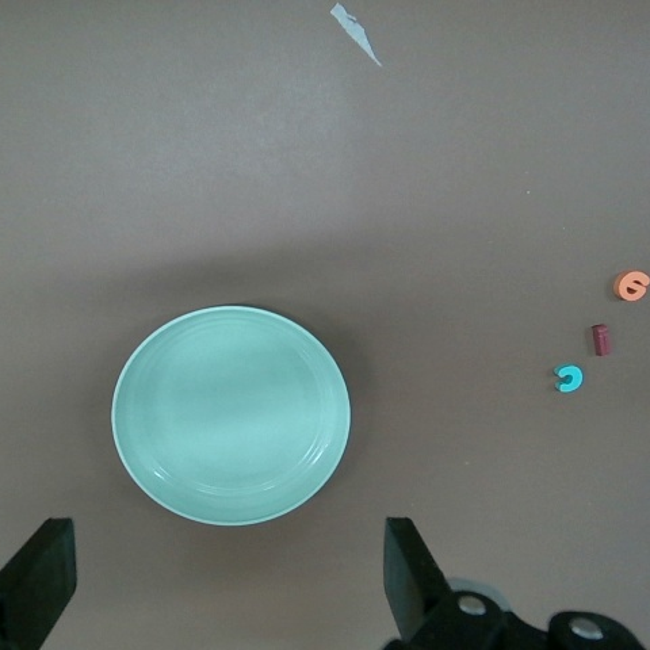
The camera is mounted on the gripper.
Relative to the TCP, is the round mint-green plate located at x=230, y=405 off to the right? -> no
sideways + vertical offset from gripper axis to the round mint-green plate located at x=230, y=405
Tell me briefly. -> You'd move 1.9 cm to the left and 2.8 cm down.
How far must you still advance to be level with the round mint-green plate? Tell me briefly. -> It's 28.8 cm.
